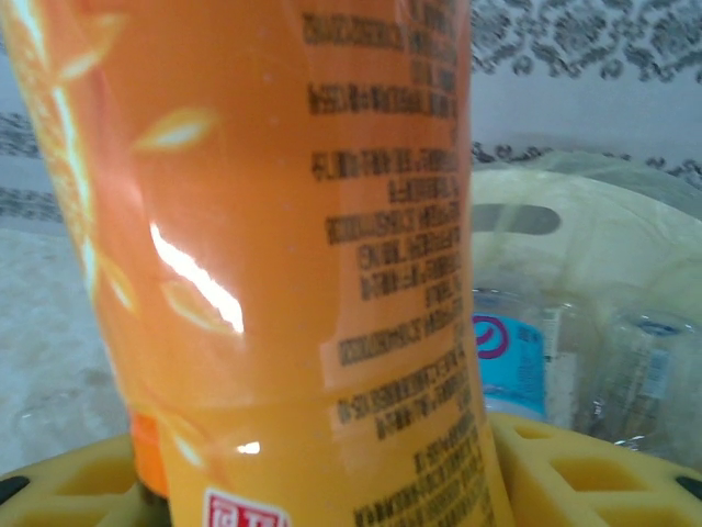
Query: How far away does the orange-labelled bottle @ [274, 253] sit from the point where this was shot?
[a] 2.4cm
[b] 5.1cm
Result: [b] 5.1cm
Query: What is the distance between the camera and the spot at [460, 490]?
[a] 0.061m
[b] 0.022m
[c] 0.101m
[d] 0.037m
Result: [a] 0.061m
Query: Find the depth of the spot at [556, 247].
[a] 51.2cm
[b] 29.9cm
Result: [b] 29.9cm
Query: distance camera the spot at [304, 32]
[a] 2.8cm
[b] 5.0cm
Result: [b] 5.0cm
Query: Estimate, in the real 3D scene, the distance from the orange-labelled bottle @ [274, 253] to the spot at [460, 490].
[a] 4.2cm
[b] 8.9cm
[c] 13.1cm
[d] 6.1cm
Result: [a] 4.2cm
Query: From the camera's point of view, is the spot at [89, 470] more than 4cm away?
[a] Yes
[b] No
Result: [a] Yes
